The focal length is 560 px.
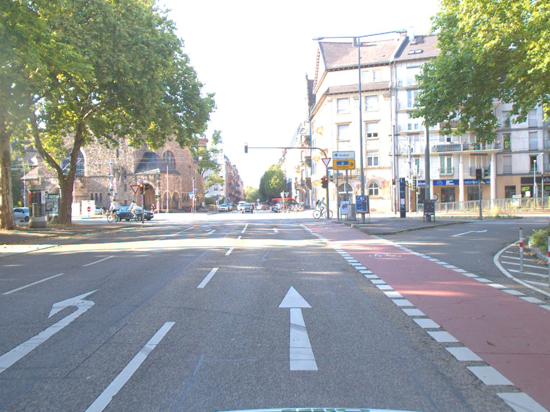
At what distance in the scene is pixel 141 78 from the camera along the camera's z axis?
31530 millimetres

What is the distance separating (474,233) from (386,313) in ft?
54.1

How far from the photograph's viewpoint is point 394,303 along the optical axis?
27.0ft

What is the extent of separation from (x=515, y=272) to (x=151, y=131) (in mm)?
34309

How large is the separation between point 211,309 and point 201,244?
11.7 m

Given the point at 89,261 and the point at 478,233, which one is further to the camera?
the point at 478,233

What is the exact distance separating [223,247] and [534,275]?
10.1 m

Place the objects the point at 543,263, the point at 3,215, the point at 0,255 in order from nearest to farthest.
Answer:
the point at 543,263
the point at 0,255
the point at 3,215

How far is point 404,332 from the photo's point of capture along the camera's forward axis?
21.1ft

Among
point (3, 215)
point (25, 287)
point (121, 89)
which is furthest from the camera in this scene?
point (3, 215)

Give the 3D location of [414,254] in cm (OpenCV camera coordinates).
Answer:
(380, 127, 1497)

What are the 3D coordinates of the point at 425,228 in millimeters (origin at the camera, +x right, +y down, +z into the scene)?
(7321, 1032, 26848)

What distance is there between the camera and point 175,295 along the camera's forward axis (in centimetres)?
892

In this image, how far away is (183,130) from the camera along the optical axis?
42767 mm

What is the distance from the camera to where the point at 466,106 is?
2606 cm

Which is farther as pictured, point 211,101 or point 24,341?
point 211,101

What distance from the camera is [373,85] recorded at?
238 ft

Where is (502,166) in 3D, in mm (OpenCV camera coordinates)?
(29488, -4889, 70751)

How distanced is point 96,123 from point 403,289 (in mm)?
42182

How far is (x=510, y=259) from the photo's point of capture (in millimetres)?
13830

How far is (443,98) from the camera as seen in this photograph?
27.5 m

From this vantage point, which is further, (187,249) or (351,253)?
(187,249)

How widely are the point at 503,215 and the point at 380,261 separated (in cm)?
2746
